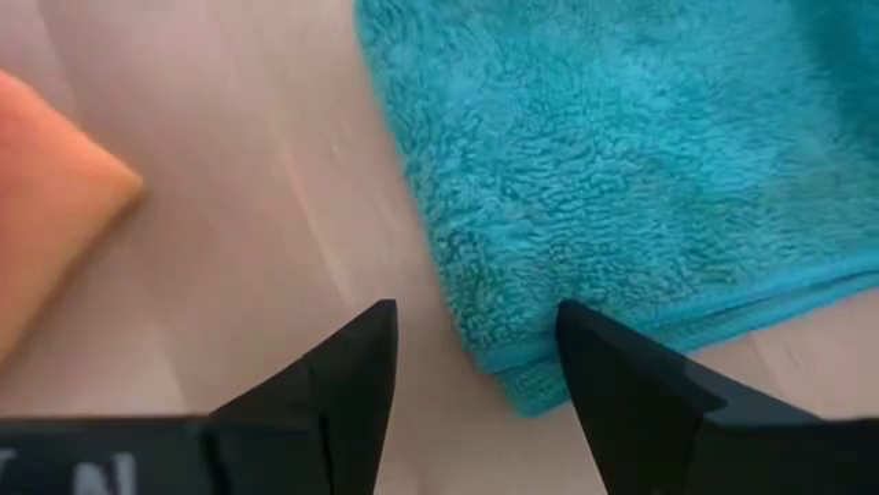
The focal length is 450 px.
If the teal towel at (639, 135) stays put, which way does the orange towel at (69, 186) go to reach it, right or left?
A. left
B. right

B. right

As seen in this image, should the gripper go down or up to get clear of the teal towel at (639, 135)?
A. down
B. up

A. down

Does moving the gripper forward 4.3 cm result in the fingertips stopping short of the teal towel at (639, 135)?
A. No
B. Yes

A. No

